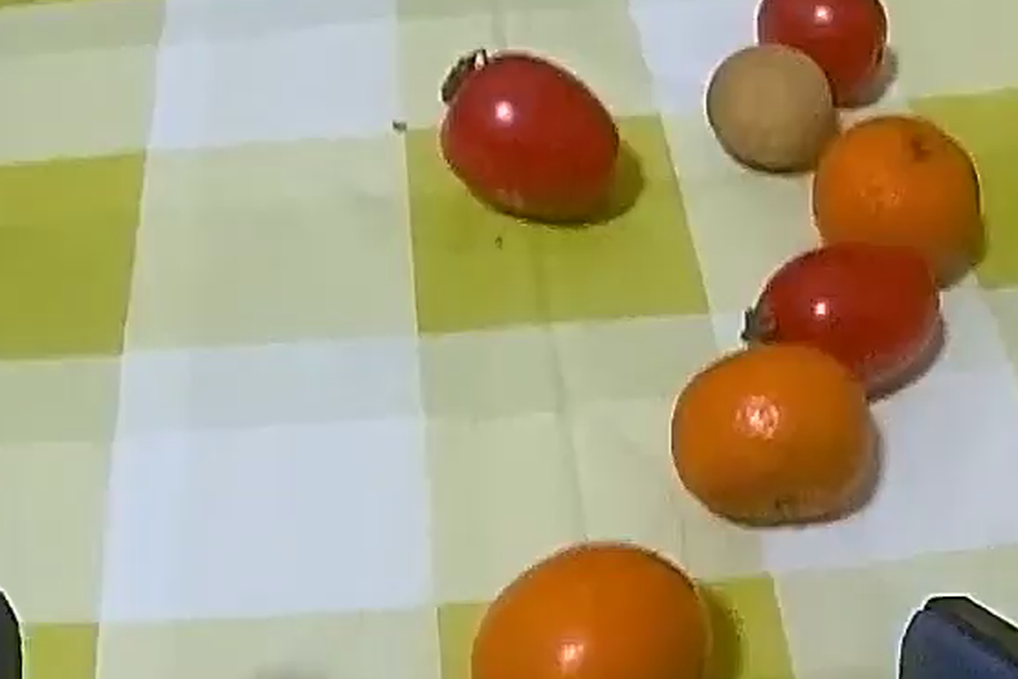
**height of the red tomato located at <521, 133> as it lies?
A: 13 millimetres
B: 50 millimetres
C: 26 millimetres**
C

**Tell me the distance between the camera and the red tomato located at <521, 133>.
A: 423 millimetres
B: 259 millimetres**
B

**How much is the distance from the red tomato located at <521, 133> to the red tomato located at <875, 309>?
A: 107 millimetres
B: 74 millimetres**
B

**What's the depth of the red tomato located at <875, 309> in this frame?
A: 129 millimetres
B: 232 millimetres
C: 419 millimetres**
B

